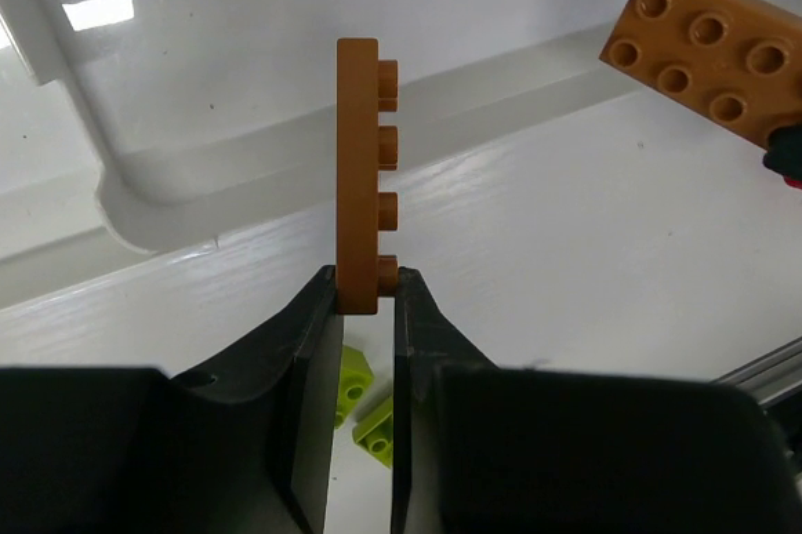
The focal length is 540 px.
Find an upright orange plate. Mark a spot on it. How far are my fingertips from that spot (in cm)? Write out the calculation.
Where the fingertips would meet: pixel (360, 279), depth ≈ 14.9 cm
Upright orange plate: pixel (358, 159), depth ≈ 12.6 cm
Ahead = object depth - fingertip depth = 12.6 - 14.9 = -2.3 cm
Right of the fingertips ≈ 0.0 cm
Down from the fingertips ≈ -3.0 cm
Straight-line distance = sqrt(ahead^2 + right^2 + down^2) = sqrt((-2.3)^2 + 0.0^2 + (-3.0)^2) = 3.8 cm
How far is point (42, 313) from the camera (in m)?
0.199
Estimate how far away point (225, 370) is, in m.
0.077
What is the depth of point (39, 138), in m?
0.175
